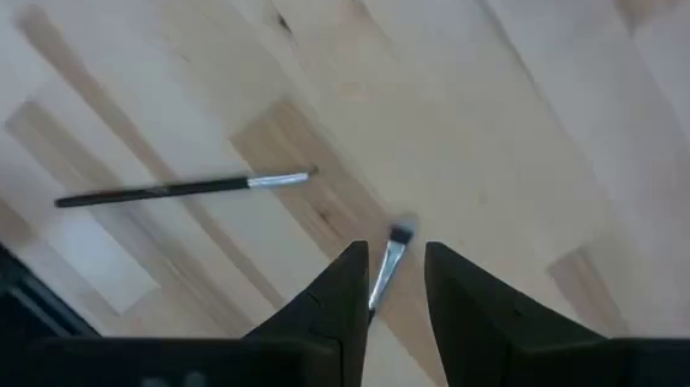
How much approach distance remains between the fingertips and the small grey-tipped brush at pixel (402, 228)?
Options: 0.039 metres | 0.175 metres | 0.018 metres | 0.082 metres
0.082 metres
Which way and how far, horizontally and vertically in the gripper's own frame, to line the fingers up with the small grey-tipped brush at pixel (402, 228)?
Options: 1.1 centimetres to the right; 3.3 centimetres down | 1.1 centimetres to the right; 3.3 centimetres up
1.1 centimetres to the right; 3.3 centimetres down
